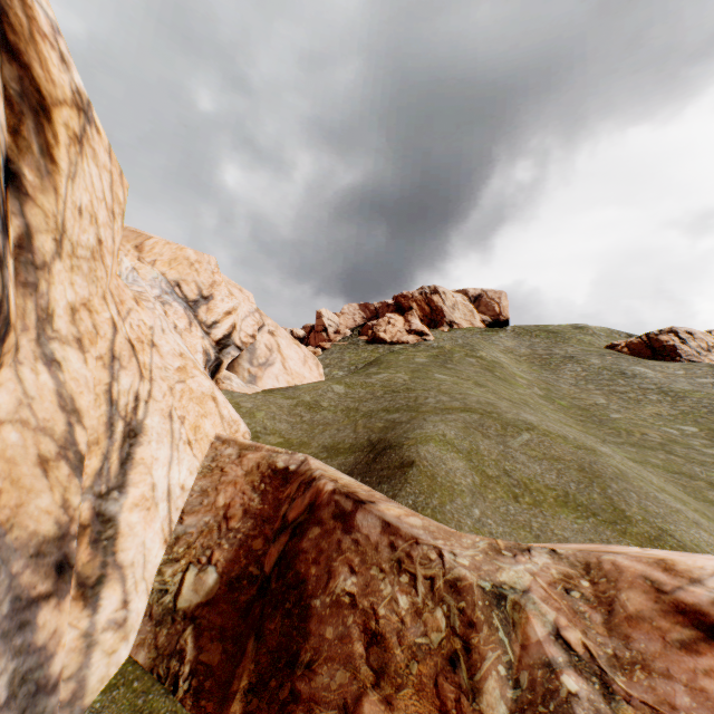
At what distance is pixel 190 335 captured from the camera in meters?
15.2

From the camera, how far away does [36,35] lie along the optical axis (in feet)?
15.3

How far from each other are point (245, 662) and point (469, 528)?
4418mm

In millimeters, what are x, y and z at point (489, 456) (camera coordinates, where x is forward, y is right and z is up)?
(9859, 3651, -2758)

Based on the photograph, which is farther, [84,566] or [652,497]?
[652,497]

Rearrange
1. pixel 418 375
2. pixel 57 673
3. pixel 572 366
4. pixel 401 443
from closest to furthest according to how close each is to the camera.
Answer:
pixel 57 673, pixel 401 443, pixel 418 375, pixel 572 366

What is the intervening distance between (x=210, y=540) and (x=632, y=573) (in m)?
7.16

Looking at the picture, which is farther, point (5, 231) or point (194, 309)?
point (194, 309)

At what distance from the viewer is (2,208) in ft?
11.3

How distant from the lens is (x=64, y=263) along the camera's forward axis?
200 inches

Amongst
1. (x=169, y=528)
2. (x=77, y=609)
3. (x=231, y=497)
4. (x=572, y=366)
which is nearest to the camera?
(x=77, y=609)

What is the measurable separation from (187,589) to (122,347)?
4.68m

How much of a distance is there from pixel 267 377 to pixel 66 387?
689 inches

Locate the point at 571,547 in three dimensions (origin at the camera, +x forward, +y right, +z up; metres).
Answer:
(6.17, 3.71, -3.29)

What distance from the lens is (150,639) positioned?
5.77m

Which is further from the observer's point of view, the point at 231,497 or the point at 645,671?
the point at 231,497

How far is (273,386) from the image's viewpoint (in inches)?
883

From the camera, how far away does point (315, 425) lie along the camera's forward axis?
14.6 metres

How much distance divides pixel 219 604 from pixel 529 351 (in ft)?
176

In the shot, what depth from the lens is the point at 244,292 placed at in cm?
2136

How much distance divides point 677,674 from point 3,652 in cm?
621

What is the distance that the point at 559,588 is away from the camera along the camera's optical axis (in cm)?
462

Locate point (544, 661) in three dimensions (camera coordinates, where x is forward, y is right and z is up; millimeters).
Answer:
(3797, 1999, -3233)
